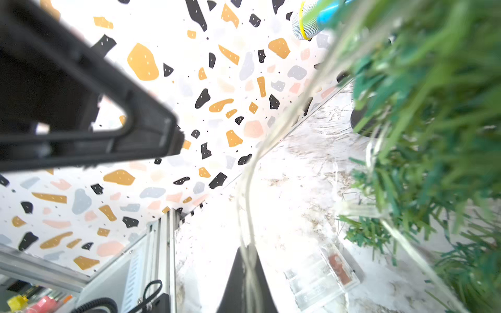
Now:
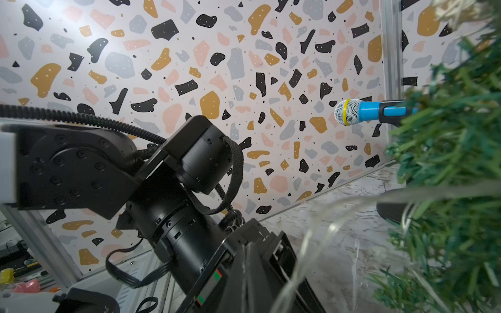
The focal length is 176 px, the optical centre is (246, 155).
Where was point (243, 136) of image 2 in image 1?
[197, 89]
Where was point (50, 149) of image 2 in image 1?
moved
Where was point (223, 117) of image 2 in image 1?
[165, 74]
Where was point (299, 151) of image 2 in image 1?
[265, 87]
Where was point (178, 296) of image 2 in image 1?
[180, 268]
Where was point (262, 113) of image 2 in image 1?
[210, 53]
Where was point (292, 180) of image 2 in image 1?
[265, 122]
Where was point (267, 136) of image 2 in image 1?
[225, 80]
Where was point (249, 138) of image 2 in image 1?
[205, 90]
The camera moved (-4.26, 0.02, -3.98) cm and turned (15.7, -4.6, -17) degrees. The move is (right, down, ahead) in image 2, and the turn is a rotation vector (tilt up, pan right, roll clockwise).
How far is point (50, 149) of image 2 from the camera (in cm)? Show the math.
Match in image 1: it moved, so can't triangulate
Depth by eye ≈ 11.6 cm
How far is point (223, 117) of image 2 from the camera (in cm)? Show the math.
Match in image 1: (165, 74)
Lens distortion: small, but non-square pixels can throw off triangulation
Depth by eye ≈ 47.5 cm
